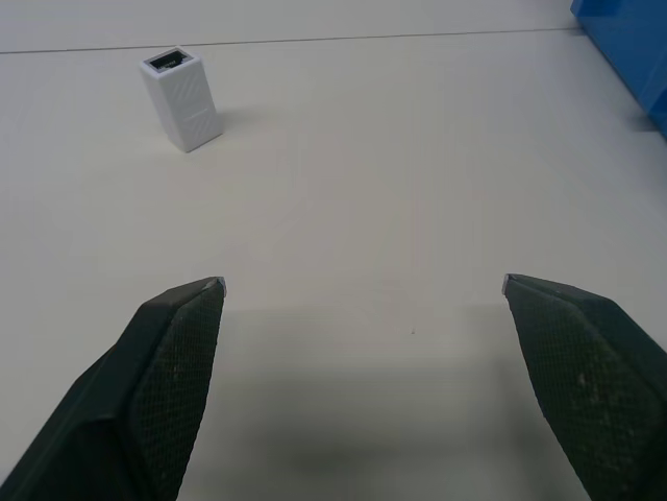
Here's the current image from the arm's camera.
Q: Is it the case that the surface at (597, 301) is closer to the camera than the coupler at (182, 99)?
A: Yes
Q: farther from camera: the surface at (195, 140) than the surface at (598, 424)?
A: Yes
Q: distance the coupler at (182, 99) and the surface at (195, 140)
Reply in plain English.
A: Straight-line distance, the coupler at (182, 99) to the surface at (195, 140): 0.8 in.
Q: Taking 2 in as the threshold, is the surface at (191, 438) beyond it from the camera?
A: Yes
Q: Out of the surface at (189, 425) and the surface at (587, 40), which is closer in? Answer in a sentence.
A: Of the surface at (587, 40) and the surface at (189, 425), the one nearer the lens is the surface at (189, 425).
Q: From where this photo was taken, how far away is the surface at (169, 144)? Answer in a sentence.
A: The surface at (169, 144) appears at a camera distance of 7.3 in.
